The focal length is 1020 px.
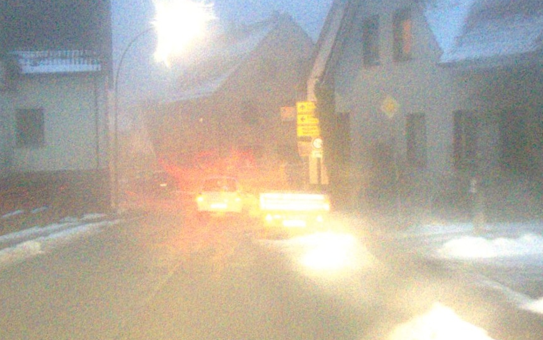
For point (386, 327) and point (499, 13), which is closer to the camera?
point (386, 327)

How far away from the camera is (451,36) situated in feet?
92.9

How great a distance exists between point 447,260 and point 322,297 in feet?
15.0

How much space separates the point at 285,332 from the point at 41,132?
1029 inches

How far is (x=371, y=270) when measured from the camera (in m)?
16.4

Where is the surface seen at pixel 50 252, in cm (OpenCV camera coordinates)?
(-435, 153, 1988)

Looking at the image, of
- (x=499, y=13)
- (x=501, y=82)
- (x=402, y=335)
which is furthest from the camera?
(x=499, y=13)

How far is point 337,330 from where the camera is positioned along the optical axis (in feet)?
33.0

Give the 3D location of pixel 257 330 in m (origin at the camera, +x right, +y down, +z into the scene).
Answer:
(-0.14, 1.53, 10.16)

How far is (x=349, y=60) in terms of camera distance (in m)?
33.9

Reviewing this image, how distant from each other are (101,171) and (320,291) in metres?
22.4

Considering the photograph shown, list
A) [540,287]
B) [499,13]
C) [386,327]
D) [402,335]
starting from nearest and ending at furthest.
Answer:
[402,335]
[386,327]
[540,287]
[499,13]

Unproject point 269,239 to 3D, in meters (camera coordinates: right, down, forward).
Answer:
(-0.04, 1.61, 24.74)

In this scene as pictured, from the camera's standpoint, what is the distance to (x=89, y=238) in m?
24.3

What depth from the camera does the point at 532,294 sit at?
12.4m

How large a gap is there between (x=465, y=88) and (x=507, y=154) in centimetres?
317

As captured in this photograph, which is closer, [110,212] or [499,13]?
[499,13]

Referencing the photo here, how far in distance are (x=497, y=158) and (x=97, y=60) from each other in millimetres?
15121

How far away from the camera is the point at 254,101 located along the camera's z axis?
1889 inches

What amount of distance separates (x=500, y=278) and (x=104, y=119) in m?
22.7

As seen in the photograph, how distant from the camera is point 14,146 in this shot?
3441 centimetres

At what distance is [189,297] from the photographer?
41.0ft

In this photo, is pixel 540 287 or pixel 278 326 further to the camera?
pixel 540 287
